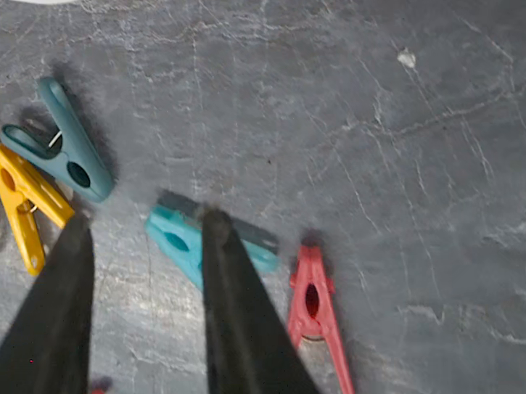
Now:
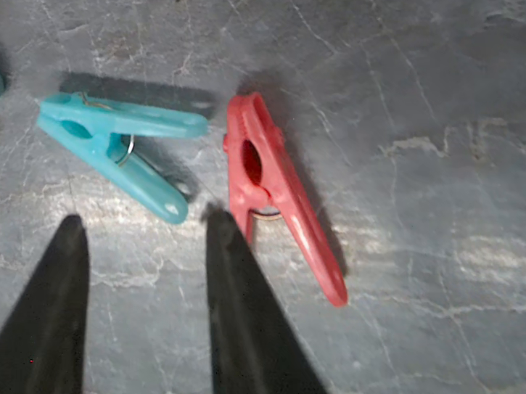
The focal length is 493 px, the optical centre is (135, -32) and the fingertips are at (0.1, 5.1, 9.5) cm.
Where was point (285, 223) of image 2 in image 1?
[325, 349]
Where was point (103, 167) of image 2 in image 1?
[190, 275]
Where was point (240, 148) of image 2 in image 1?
[305, 288]
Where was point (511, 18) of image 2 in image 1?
[498, 242]
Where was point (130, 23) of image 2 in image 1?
[227, 168]
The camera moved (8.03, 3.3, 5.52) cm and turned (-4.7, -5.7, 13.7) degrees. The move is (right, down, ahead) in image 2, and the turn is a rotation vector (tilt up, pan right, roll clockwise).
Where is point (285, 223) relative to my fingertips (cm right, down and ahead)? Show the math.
Match in image 1: (325, 349)
Lens distortion: small
With the camera's turn undone = (325, 349) rotated by (4.7, 5.7, -13.7) degrees = (453, 246)
Disparity in x = 453 - 285 = 168 px
Pixels from centre = 453 - 135 = 318 px
Depth = (focal length · move right - pixels from centre · move ahead) / disparity = (493 · 8.03 - 318 · 5.52) / 168 = (3958.79 - 1755.36) / 168 = 2203.43 / 168 = 13.1 cm
Right of the camera ≈ 4.0 cm
Down from the camera ≈ 6.4 cm
From the fingertips = (right, down, depth) - fingertips = (4.0, 6.4, 13.1) - (0.1, 5.1, 9.5) = (3.9, 1.3, 3.6) cm
Between the fingers? no
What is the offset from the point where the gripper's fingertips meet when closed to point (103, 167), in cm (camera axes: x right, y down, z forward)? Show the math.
Match in image 1: (190, 275)
Lens distortion: small
With the camera's turn undone = (190, 275) rotated by (4.7, 5.7, -13.7) degrees = (302, 201)
Disparity in x = 302 - 103 = 199 px
Pixels from centre = 302 - 135 = 167 px
Depth = (focal length · move right - pixels from centre · move ahead) / disparity = (493 · 8.03 - 167 · 5.52) / 199 = (3958.79 - 921.84) / 199 = 3036.95 / 199 = 15.3 cm
Right of the camera ≈ -1.0 cm
Down from the camera ≈ 5.8 cm
From the fingertips = (right, down, depth) - fingertips = (-1.0, 5.8, 15.3) - (0.1, 5.1, 9.5) = (-1.1, 0.7, 5.8) cm
Between the fingers? no
